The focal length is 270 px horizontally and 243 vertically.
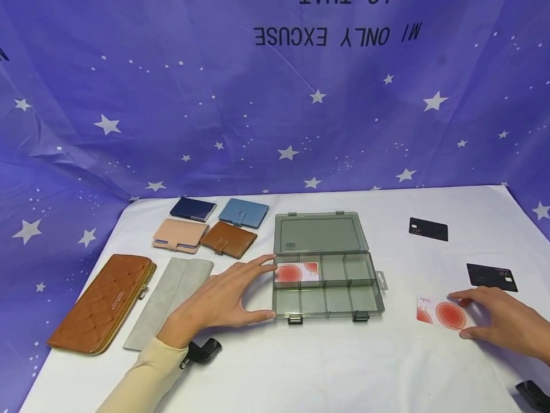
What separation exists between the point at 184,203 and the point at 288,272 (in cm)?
33.5

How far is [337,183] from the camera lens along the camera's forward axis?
69.4 centimetres

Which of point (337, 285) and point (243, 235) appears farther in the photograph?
point (243, 235)

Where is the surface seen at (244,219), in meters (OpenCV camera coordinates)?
(-0.072, 0.034, 0.644)

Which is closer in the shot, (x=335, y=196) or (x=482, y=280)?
(x=482, y=280)

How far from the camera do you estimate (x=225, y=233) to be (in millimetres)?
617

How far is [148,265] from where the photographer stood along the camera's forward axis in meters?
0.557

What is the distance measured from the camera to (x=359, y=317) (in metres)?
0.453

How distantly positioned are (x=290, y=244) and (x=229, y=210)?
7.40 inches

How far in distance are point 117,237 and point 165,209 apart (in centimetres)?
12.1

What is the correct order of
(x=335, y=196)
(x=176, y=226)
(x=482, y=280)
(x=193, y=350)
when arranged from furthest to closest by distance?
1. (x=335, y=196)
2. (x=176, y=226)
3. (x=482, y=280)
4. (x=193, y=350)

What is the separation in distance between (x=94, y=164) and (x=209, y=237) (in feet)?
0.929

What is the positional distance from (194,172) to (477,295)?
2.086ft

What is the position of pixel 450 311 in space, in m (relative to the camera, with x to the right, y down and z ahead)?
(0.324, 0.215, 0.473)

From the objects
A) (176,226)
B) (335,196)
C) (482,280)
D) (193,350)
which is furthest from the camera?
(335,196)

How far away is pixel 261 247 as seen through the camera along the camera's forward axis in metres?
0.586

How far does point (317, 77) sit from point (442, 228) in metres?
0.462

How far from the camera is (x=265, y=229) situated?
623 mm

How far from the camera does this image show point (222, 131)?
56.6cm

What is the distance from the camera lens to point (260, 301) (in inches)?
20.60

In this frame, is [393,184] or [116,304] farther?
[393,184]

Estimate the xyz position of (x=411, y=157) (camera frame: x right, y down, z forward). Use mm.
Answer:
(326, -131, 622)

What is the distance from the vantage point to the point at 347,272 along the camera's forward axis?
540 mm
